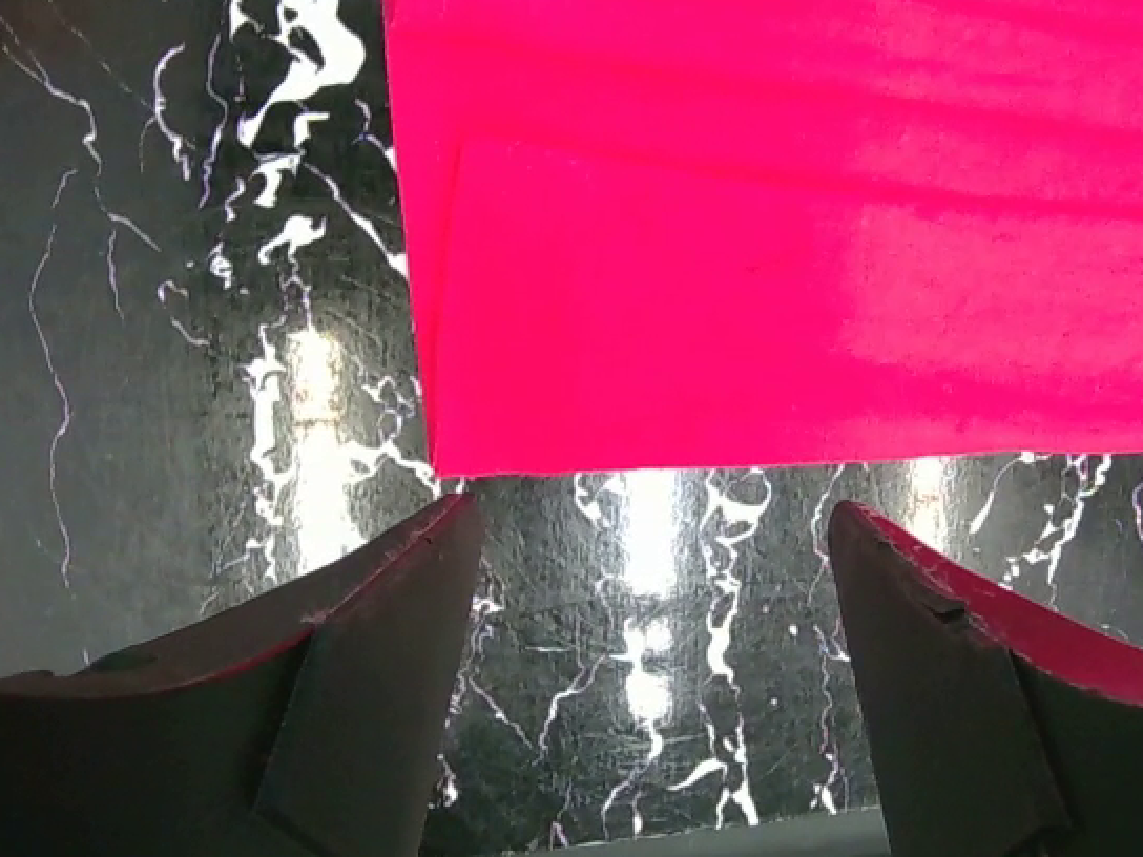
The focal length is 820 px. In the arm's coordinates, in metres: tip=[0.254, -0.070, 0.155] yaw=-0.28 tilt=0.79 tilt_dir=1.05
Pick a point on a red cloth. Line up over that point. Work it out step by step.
Red cloth: at (780, 181)
Where the gripper would land: (564, 423)
Offset right in the picture ≈ 0.077 m
Offset up in the picture ≈ 0.087 m
Picture right, in the arm's axes = (cos(yaw), sin(yaw)) = (cos(-0.28), sin(-0.28)) = (0.961, -0.276)
Picture up, in the arm's axes = (-sin(yaw), cos(yaw)) = (0.276, 0.961)
Move = offset right × picture right + offset up × picture up = 0.077 × (0.961, -0.276) + 0.087 × (0.276, 0.961) = (0.098, 0.062) m
Goal = tip + move = (0.254, -0.070) + (0.098, 0.062) = (0.352, -0.008) m
Distance to move = √(0.098² + 0.062²) = 0.116 m
Lined up before the move (within 0.02 m)? 0.116 ≥ 0.02, so no
